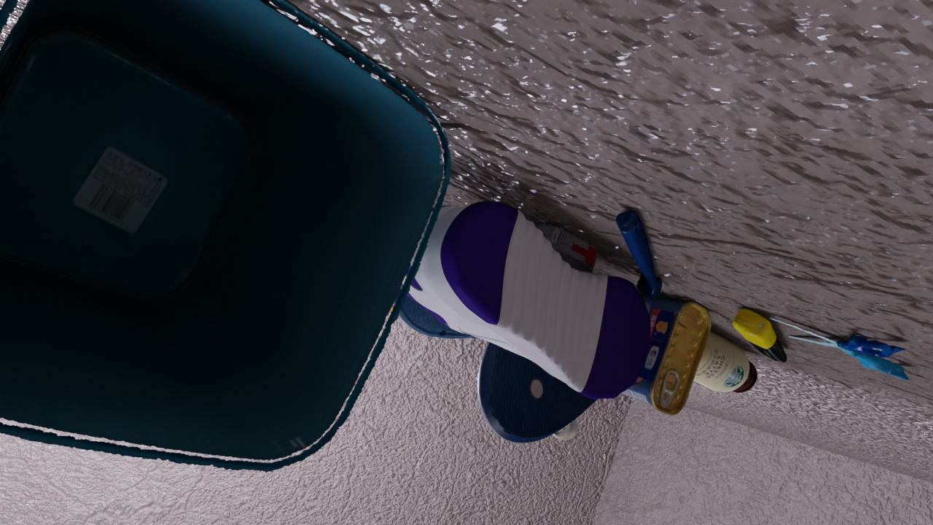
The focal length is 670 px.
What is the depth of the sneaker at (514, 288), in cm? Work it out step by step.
Edges: (428, 241), (648, 351)
Actual size across the line of sight ≈ 18.1 cm
Size in the image = √((648 - 428)² + (351 - 241)²) = 246 px
Depth = focal length × actual size / size in the image = 670 × 18.1 / 246 = 49.3 cm
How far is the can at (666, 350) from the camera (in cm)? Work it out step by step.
Edges: (683, 299), (663, 413)
Actual size across the line of sight ≈ 10.4 cm
Size in the image = √((683 - 663)² + (413 - 299)²) = 116 px
Depth = focal length × actual size / size in the image = 670 × 10.4 / 116 = 60.1 cm
